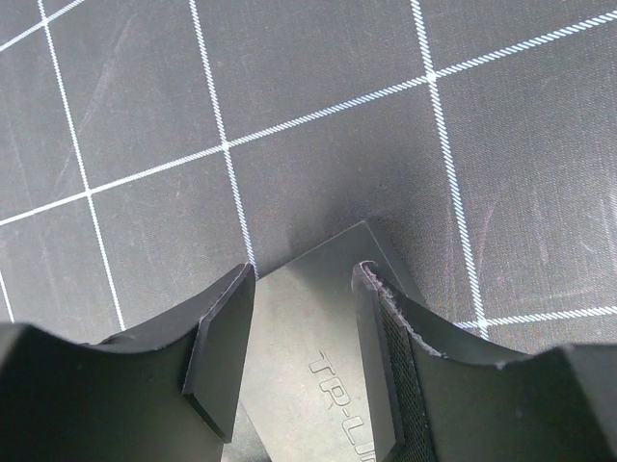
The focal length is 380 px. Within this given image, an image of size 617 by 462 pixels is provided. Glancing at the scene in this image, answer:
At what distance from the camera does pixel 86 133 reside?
8.98 inches

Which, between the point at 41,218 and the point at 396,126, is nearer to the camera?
the point at 396,126

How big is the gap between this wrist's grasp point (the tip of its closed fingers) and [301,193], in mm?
50

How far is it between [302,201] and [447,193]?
0.220 feet

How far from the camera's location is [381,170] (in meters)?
0.170

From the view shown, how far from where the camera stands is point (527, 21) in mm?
143

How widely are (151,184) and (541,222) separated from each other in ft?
0.644

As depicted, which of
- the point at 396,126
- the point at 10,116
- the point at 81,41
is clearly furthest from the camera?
the point at 10,116

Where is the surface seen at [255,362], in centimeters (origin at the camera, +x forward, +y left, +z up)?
(17.4, 2.5, -6.1)

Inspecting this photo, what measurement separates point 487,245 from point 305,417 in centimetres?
11.0

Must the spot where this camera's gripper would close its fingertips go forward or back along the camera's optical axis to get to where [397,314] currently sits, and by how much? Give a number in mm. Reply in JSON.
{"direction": "back", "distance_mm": 55}

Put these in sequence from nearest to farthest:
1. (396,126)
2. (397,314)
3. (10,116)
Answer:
(397,314) < (396,126) < (10,116)

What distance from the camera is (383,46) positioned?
0.533 ft

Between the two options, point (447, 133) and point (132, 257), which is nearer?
point (447, 133)

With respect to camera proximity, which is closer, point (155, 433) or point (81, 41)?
point (155, 433)

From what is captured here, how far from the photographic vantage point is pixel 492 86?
15.0 centimetres

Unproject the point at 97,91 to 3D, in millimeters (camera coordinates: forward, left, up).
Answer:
(221, 125, 82)

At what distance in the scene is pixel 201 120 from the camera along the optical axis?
199mm

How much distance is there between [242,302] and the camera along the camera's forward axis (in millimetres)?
124

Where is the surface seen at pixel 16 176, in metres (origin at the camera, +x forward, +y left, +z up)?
(0.255, 0.200, 0.037)

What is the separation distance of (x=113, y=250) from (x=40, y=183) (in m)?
0.074

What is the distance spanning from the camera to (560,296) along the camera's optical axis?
15.1 centimetres

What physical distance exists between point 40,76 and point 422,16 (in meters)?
0.232

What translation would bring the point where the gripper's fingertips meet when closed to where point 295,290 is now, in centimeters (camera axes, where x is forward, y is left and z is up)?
(1.2, 0.3, -0.7)

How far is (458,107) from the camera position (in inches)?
6.11

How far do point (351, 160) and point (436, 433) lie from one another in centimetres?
12.9

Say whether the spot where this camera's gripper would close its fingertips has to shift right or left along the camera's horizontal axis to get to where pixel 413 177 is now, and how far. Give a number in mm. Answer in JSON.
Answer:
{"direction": "right", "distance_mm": 48}
